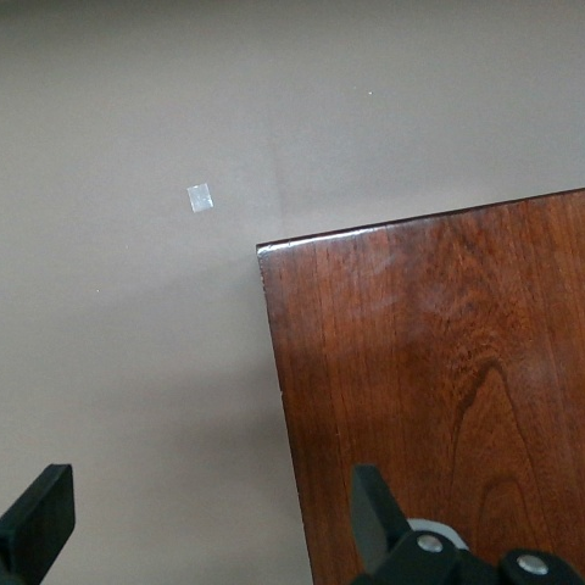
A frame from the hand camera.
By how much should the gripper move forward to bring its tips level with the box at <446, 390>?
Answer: 0.183 metres.
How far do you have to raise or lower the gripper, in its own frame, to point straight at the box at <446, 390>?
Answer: Down: 0.023 metres.
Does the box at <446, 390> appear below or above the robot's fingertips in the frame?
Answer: Above.
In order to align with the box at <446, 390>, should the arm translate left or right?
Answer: Right.
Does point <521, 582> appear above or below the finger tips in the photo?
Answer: Below.
